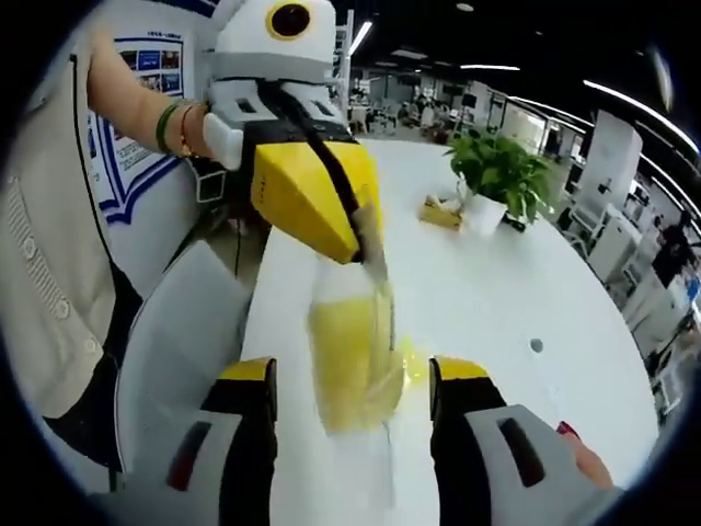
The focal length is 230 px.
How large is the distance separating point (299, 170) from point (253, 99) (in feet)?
0.227

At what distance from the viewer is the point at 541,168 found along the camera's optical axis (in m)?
0.476

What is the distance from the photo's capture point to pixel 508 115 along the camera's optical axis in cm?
377.3

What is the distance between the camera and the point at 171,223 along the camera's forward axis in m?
1.558

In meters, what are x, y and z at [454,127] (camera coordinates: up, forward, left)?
(3.285, 4.653, -2.526)

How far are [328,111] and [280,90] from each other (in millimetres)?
34

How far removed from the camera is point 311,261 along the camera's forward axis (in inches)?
21.62

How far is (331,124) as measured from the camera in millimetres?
99

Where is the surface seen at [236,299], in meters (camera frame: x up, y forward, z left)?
(-0.080, 0.421, 0.233)

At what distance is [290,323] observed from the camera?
0.418 metres

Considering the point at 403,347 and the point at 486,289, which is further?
the point at 486,289

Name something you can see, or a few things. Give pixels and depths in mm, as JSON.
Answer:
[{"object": "white table", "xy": [493, 296], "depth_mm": 479}, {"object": "potted plant", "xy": [498, 170], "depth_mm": 515}]

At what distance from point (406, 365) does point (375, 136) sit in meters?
5.476

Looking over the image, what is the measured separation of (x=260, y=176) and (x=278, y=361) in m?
0.360

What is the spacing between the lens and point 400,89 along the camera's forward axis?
14.702 ft

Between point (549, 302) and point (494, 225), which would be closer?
point (549, 302)

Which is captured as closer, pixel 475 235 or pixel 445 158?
pixel 475 235

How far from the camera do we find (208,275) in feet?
1.198
